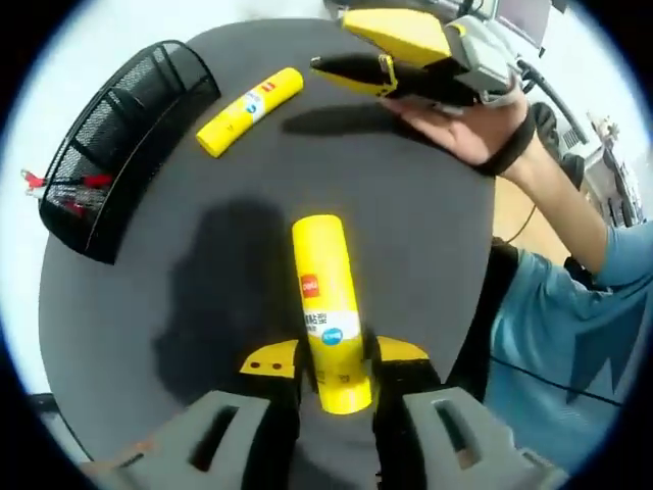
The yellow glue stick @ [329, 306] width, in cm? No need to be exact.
~3 cm

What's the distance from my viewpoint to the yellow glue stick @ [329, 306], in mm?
~108 mm

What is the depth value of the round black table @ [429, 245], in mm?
~144 mm

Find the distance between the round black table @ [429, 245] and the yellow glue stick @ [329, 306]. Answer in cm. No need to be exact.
~9 cm

